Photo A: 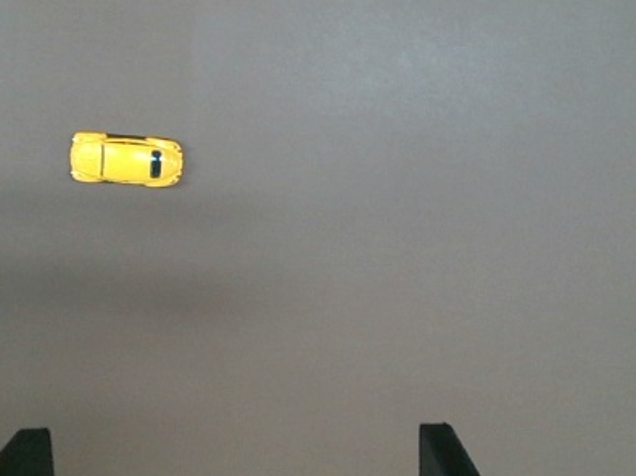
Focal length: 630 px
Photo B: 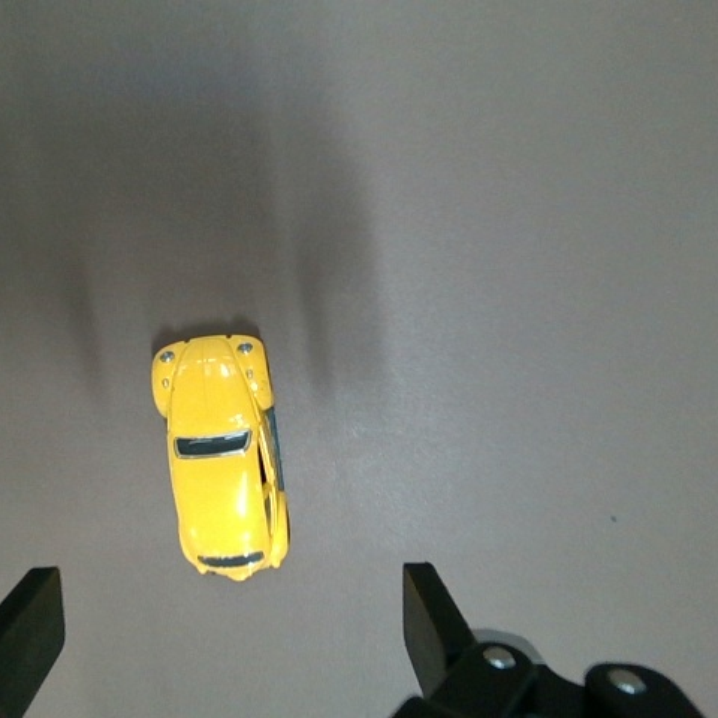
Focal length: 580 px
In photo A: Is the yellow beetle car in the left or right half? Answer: Left
